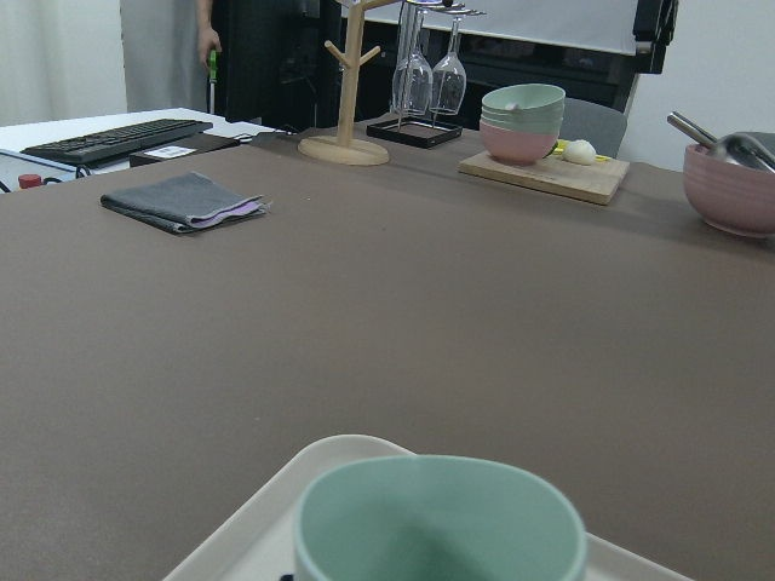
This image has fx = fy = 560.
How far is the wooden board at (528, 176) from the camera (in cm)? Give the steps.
Actual size ~ 25.9 cm
Edges: (461, 172), (620, 182)
Apparent size = sqrt((620 - 461)**2 + (182 - 172)**2) = 159 px
Depth = focal length * actual size / apparent size = 560 * 25.9 / 159 = 91.2 cm
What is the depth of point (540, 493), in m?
0.17
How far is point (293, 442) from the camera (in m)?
0.30
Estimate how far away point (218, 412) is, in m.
0.31
